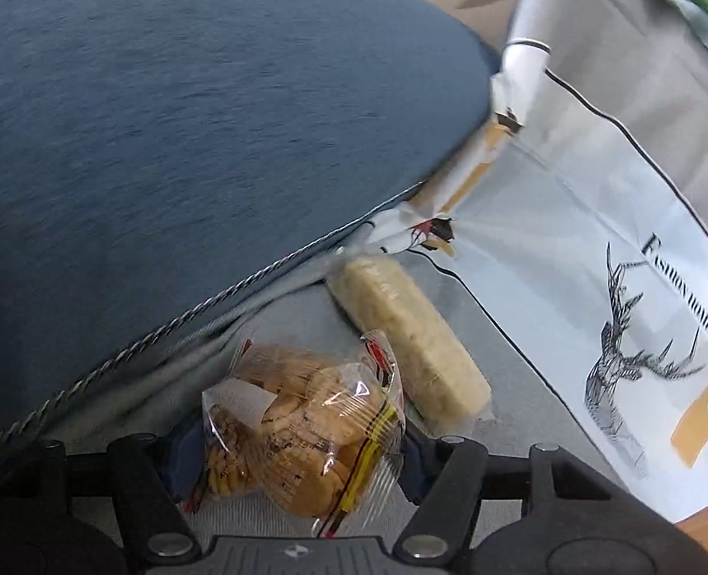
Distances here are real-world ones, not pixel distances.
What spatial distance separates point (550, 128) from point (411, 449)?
0.41 metres

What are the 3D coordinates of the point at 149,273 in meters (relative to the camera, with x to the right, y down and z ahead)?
(-0.051, -0.004, 0.101)

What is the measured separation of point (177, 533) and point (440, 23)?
0.30 m

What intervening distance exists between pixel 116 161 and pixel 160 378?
109mm

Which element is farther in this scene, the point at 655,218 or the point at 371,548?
the point at 655,218

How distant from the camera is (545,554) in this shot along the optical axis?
54 millimetres

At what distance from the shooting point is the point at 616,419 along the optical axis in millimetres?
368

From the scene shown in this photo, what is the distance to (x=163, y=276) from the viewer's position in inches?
4.28

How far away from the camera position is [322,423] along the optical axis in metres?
0.12

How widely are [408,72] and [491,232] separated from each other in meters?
0.26

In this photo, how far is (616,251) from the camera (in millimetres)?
398

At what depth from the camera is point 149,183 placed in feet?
0.26

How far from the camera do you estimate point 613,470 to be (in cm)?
31.0

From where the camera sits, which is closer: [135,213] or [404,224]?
[135,213]

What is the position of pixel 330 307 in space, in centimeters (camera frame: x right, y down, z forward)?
(-1.3, 1.1, 24.8)

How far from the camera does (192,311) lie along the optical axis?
151 mm

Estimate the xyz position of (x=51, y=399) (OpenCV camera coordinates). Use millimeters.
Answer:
(-84, 31, 97)

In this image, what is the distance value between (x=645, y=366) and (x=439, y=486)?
444 mm

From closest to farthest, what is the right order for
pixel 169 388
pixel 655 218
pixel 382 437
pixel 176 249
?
1. pixel 176 249
2. pixel 382 437
3. pixel 169 388
4. pixel 655 218

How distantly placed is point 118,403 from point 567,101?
46.9cm

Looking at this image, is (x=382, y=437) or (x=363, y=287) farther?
(x=363, y=287)

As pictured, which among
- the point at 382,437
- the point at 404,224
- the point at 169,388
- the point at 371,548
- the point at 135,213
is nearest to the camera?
the point at 371,548

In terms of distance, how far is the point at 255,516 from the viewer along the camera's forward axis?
5.51 inches
